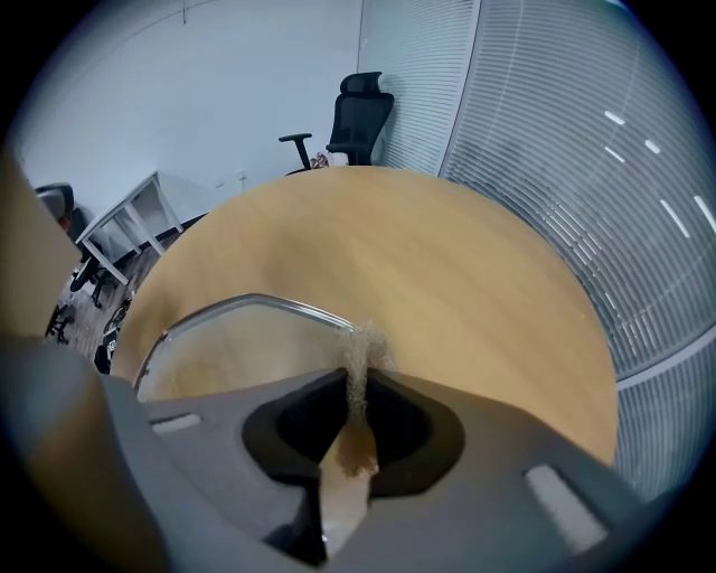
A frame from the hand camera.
I want to know how far the spot at pixel (358,274) is from the camera.
[A] 8.2 inches [B] 25.1 inches [C] 14.3 inches
A
How far away does the spot at pixel (288,344) sit from the point where this was shot?
[A] 11.0 inches [B] 5.9 inches
B
distance from camera to the spot at pixel (468,148)?
[A] 20.1 inches [B] 32.8 inches
A
Taking depth into account, what's the distance between the spot at pixel (468,148) and the spot at pixel (238,280)?
[A] 18.6 inches [B] 34.6 inches
B
Could you estimate how far the spot at pixel (367,376) is from the camera?
[A] 2.7 inches [B] 3.8 inches
B
camera to the spot at pixel (255,147) distance pls
[A] 47.2 inches [B] 85.3 inches
A
Pick the farther one: the spot at pixel (238,280) or the spot at pixel (347,412).
[A] the spot at pixel (238,280) [B] the spot at pixel (347,412)
A
What distance is there between the spot at pixel (367,376) and the spot at pixel (347,412)?
[A] 1.2 inches [B] 0.6 inches
A
